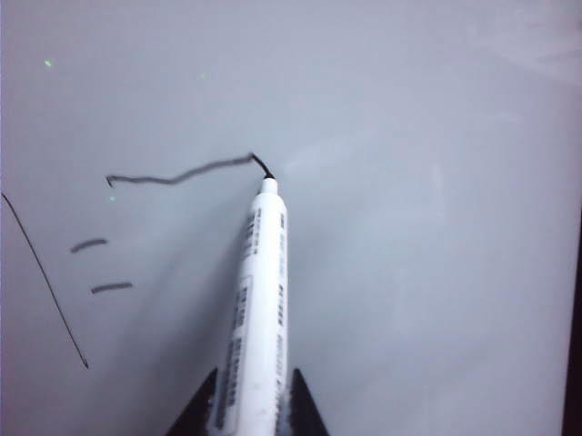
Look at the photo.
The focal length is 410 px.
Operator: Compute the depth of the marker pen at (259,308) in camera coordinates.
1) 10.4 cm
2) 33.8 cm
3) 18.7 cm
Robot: 1
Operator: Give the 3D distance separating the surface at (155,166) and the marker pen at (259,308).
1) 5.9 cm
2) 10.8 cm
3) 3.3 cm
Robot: 2
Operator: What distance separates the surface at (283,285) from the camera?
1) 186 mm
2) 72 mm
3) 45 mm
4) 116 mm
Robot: 4
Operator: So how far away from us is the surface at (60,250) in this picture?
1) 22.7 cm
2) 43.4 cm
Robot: 1
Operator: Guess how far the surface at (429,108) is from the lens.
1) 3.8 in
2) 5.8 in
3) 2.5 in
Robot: 2
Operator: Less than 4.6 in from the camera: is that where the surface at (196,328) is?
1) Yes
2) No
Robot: 2
